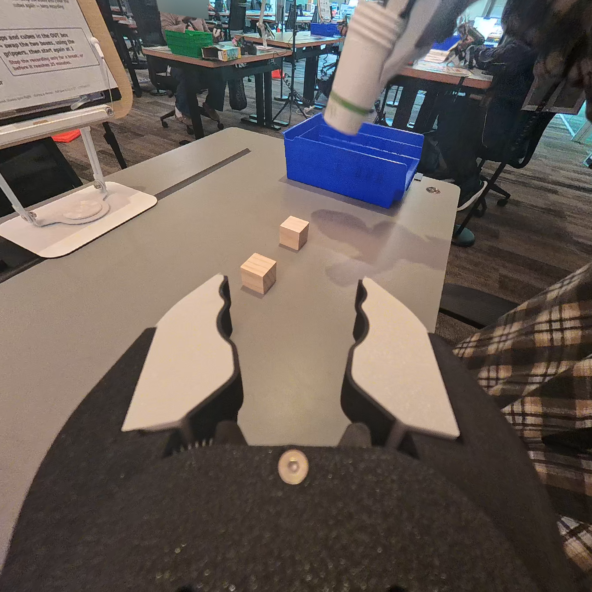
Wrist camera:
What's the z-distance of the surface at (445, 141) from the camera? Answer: 180.8 cm
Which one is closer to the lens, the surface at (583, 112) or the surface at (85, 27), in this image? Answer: the surface at (85, 27)
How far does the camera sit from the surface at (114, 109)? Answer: 42.7 cm
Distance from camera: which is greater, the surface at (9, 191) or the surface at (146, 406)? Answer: the surface at (9, 191)
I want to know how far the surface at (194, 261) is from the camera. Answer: 41.6 cm
